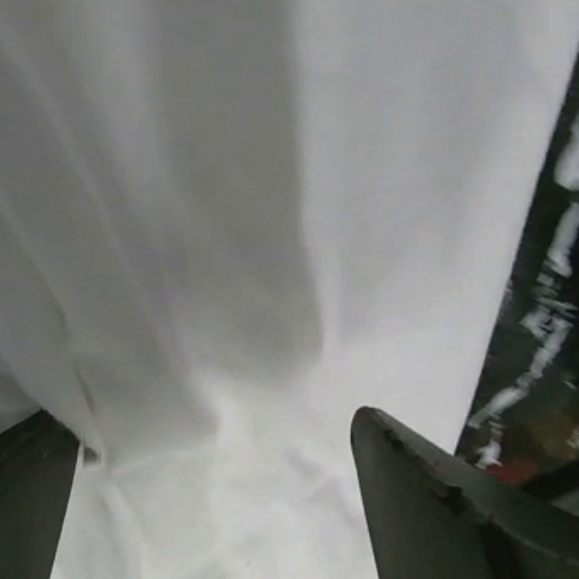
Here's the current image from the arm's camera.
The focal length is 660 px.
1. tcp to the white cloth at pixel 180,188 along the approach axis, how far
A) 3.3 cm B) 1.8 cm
B
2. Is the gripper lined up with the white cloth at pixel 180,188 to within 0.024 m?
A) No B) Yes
A
